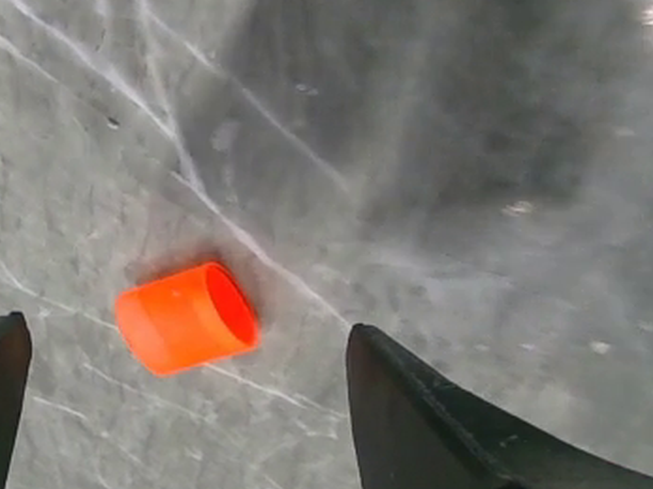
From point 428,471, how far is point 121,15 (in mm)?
118

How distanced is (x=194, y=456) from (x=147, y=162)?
10.6 centimetres

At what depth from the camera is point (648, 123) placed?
5.87 inches

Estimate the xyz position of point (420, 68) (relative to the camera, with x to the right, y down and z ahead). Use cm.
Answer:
(1.8, -3.5, 15.2)

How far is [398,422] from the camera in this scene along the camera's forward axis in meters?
0.11

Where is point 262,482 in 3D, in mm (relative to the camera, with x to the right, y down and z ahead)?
(-21, 76, 234)

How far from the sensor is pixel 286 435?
22.0cm

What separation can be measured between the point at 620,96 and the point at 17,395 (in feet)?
0.42

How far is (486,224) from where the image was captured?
168 mm

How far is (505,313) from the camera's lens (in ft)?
0.59

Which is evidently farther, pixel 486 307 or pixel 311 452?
pixel 311 452

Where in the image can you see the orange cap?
(187, 316)

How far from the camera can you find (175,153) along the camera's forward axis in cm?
17.6

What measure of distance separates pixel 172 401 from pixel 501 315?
10.4 cm

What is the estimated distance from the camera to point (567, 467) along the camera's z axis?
0.08 meters

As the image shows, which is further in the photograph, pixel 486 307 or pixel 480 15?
pixel 486 307

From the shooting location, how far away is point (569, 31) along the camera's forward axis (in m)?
0.14

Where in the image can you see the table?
(465, 21)

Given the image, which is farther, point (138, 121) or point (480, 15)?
point (138, 121)
